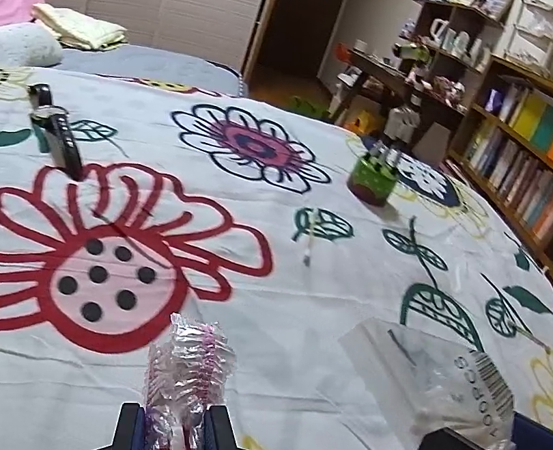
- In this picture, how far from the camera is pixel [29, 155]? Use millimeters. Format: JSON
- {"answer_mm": 259}
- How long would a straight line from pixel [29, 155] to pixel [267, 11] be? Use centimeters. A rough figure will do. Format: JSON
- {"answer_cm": 354}
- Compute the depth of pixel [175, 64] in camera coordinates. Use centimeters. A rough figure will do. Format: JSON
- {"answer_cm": 205}
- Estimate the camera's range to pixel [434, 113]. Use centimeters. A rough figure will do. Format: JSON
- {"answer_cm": 182}
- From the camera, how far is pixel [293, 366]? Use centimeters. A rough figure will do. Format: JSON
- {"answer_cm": 20}
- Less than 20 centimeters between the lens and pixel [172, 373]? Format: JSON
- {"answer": true}
